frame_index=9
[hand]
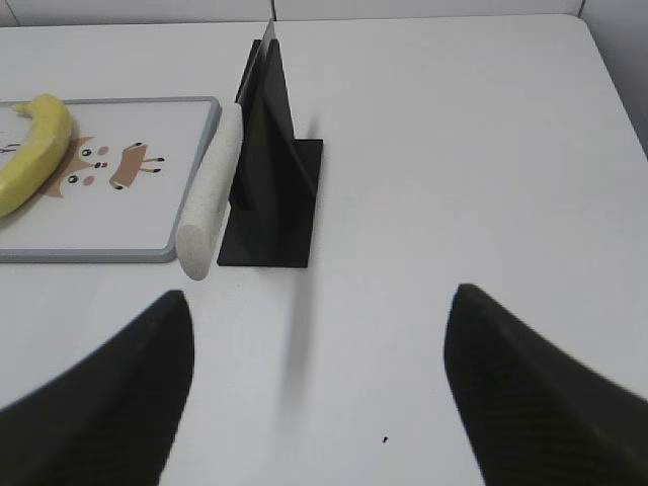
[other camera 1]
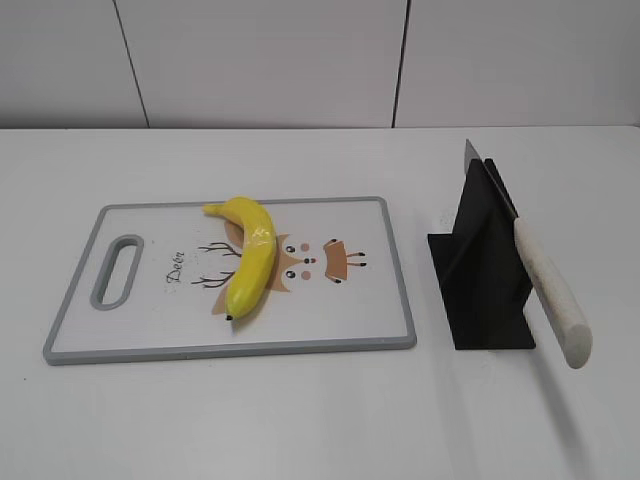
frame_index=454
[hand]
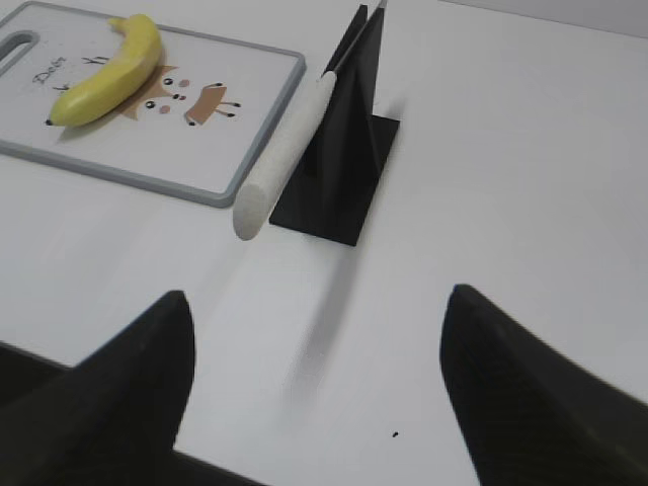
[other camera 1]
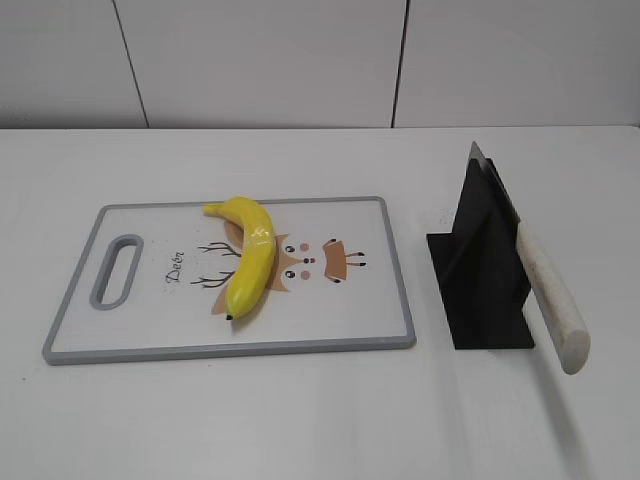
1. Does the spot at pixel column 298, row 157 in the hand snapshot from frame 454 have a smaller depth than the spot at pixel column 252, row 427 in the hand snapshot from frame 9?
yes
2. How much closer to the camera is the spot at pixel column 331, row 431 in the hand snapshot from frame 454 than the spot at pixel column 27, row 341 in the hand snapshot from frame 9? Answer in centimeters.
6.6
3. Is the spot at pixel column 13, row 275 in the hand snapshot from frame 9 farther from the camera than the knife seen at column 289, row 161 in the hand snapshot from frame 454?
yes
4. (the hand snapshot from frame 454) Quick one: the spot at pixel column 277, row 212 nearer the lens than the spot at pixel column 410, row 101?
yes
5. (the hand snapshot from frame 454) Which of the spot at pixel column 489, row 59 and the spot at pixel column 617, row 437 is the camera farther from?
spot at pixel column 489, row 59
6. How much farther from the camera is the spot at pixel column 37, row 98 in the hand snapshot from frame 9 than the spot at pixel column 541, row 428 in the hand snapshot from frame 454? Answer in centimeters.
47.5
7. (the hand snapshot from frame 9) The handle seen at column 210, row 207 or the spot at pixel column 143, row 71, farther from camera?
spot at pixel column 143, row 71
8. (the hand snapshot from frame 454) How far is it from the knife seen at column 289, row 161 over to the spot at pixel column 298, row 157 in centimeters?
1.1
